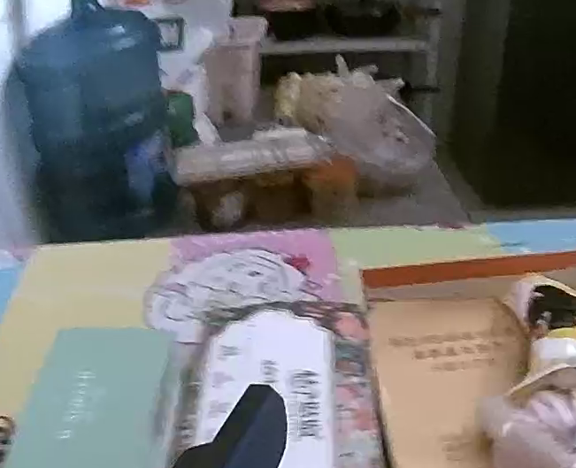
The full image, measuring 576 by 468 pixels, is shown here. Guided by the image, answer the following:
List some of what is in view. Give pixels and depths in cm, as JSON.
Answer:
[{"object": "mint-green box", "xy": [96, 410], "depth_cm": 20.7}, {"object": "floral box", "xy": [299, 463], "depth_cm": 18.7}]

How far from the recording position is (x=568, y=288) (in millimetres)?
299

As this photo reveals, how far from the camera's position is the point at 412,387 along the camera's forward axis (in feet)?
0.926

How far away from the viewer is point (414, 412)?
26.9cm

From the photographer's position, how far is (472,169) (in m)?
2.024

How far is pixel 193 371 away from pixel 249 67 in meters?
1.187

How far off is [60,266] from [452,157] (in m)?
2.028

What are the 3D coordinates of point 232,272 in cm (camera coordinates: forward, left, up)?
(38.8, 4.0, -2.7)

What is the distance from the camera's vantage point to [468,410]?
0.264m

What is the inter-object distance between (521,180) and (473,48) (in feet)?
1.790

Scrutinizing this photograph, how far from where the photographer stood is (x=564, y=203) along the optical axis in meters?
1.964

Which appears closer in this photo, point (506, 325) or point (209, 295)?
point (506, 325)

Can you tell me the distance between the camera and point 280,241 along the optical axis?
41.7 centimetres

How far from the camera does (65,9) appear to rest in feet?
3.394

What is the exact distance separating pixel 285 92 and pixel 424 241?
1.092m

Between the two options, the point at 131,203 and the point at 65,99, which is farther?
the point at 131,203

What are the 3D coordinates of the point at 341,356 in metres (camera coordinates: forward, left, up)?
(0.233, -0.022, -0.054)

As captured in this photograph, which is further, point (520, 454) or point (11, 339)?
point (11, 339)
